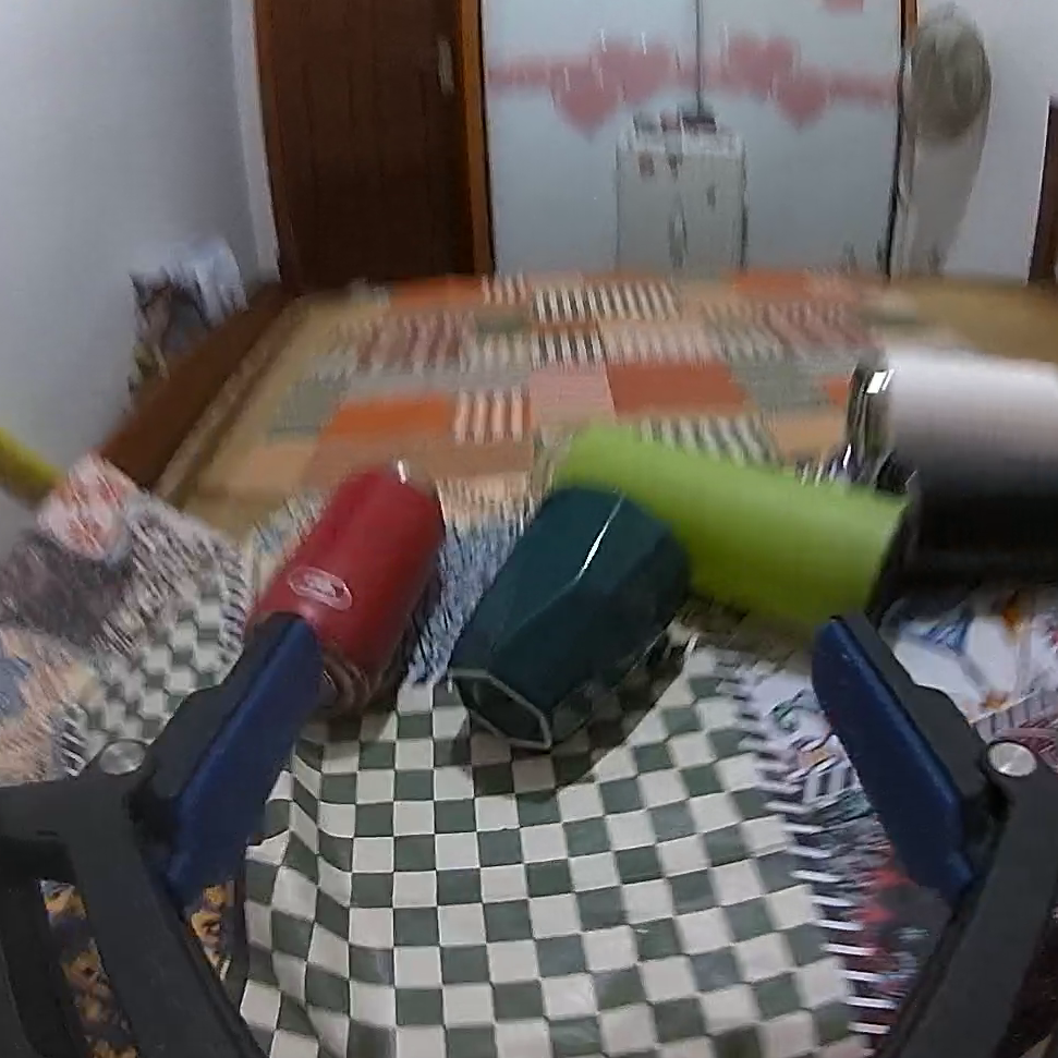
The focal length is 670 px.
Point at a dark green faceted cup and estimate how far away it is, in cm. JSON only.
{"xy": [569, 612], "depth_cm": 22.2}
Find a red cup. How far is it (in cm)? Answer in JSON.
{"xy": [359, 574], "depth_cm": 24.9}
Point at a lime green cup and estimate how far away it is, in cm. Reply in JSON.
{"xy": [738, 536], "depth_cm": 26.9}
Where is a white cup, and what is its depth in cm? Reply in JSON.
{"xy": [977, 405], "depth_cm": 31.2}
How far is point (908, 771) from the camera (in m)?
0.073
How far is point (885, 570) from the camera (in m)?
0.238
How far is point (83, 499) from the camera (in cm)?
53.8
